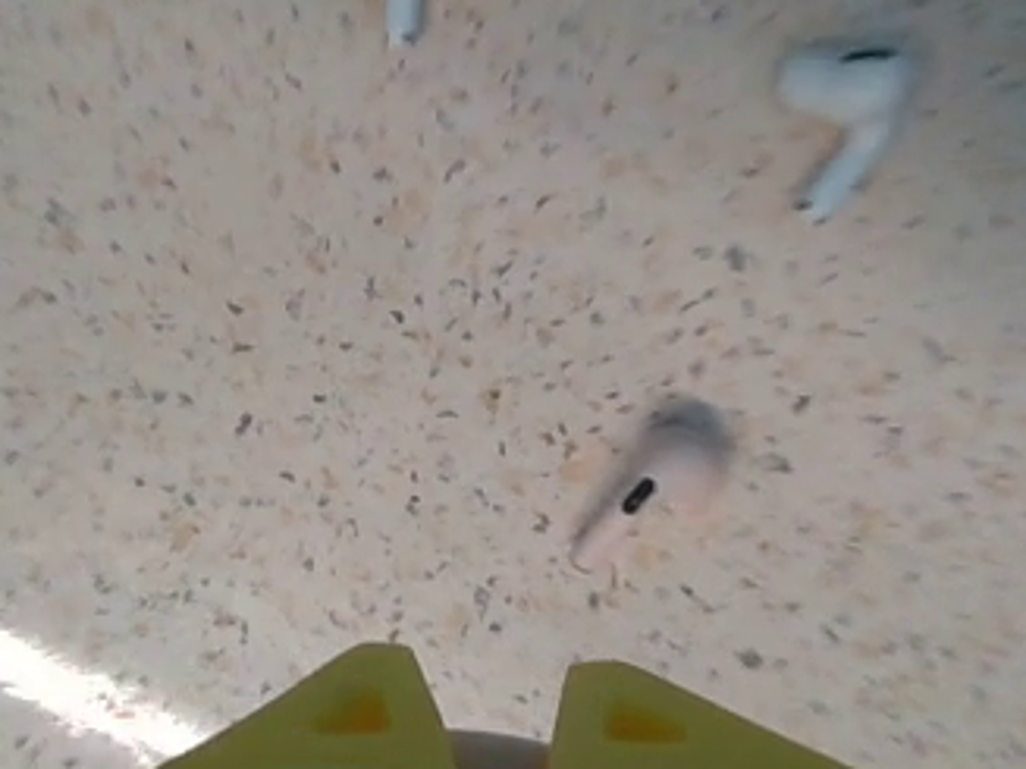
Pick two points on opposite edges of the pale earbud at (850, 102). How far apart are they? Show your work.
True size: about 2.5 cm
Endpoints: (839, 42), (866, 178)
Size in pixels = sqrt((866 - 839)^2 + (178 - 42)^2) = 139 px
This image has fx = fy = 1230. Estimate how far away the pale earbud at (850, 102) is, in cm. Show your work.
Distance = focal length * true size / size in pixels = 1230 * 2.5 / 139 = 22.1 cm
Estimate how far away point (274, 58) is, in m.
0.232
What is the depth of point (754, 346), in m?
0.227
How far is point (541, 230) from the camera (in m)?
0.229
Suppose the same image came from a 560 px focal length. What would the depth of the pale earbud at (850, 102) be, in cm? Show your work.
Distance = focal length * true size / size in pixels = 560 * 2.5 / 139 = 10.1 cm
